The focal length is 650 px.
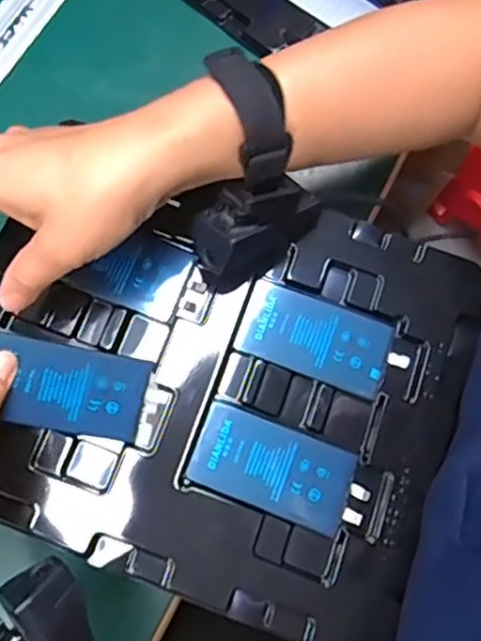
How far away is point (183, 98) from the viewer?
0.29m

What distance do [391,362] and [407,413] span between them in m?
0.03

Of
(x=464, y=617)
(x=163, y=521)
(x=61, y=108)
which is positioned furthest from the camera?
(x=61, y=108)

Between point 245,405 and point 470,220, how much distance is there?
0.91 metres

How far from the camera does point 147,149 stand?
28.7cm

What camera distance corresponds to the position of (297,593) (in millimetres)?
352

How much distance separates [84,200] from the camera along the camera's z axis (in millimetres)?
283

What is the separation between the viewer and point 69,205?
0.28 meters

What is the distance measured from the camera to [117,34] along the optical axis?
48.6cm

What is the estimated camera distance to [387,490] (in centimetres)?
36.0

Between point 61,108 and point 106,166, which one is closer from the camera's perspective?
point 106,166

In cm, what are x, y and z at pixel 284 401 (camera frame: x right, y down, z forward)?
(2.4, 4.2, 37.1)

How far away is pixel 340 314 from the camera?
1.232 feet

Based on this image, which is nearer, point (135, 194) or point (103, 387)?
point (135, 194)

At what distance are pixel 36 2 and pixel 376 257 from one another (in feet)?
1.14

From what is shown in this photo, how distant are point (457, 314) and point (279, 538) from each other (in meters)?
0.15

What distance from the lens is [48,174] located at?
11.04 inches

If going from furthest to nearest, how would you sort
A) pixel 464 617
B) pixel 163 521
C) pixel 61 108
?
pixel 61 108 > pixel 163 521 > pixel 464 617

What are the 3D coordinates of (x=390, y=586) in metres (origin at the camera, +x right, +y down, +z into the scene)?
(0.075, 0.129, 0.351)

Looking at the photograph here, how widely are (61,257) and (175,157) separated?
0.07 meters

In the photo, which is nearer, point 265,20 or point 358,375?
point 358,375

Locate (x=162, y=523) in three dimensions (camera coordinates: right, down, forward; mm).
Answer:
(-39, 100, 353)

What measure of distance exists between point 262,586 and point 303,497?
4.6 centimetres
